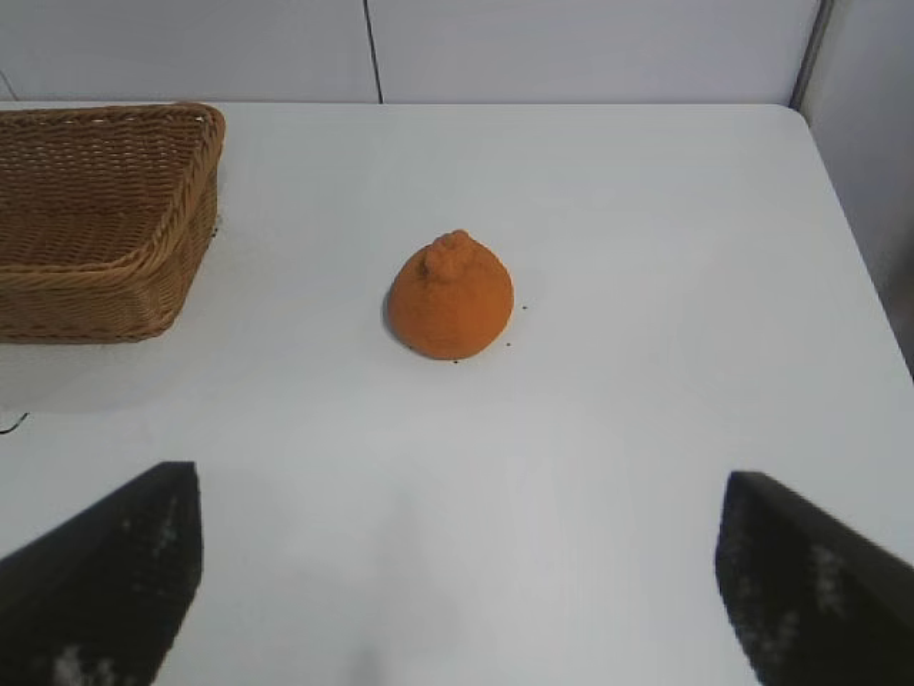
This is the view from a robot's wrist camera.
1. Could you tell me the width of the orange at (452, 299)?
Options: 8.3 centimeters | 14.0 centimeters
8.3 centimeters
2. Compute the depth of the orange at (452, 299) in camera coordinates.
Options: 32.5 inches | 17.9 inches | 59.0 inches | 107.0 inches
17.9 inches
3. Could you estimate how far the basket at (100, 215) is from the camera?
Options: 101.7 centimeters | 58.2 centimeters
58.2 centimeters
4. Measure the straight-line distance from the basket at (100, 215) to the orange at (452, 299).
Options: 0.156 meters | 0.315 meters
0.315 meters
